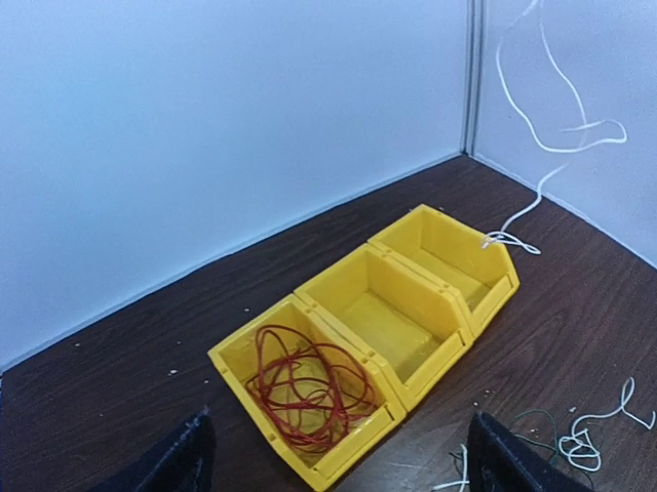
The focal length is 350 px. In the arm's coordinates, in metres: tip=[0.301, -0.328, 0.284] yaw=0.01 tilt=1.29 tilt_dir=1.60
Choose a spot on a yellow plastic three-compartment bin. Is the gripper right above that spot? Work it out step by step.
Yellow plastic three-compartment bin: pixel (407, 301)
Going straight down, the gripper lands: below the image
Gap right in the image ≈ 0.067 m
Gap up in the image ≈ 0.253 m
Image right, in the arm's axes = (cos(yaw), sin(yaw)) = (cos(0.01), sin(0.01)) = (1.000, 0.010)
Image up, in the arm's axes = (-sin(yaw), cos(yaw)) = (-0.010, 1.000)
Move = gap right × image right + gap up × image up = 0.067 × (1.000, 0.010) + 0.253 × (-0.010, 1.000) = (0.064, 0.254) m
Goal = tip + move = (0.301, -0.328) + (0.064, 0.254) = (0.365, -0.074) m
Distance to move = √(0.064² + 0.254²) = 0.262 m
Lined up (within 0.02 m)? 0.262 ≥ 0.02, so no
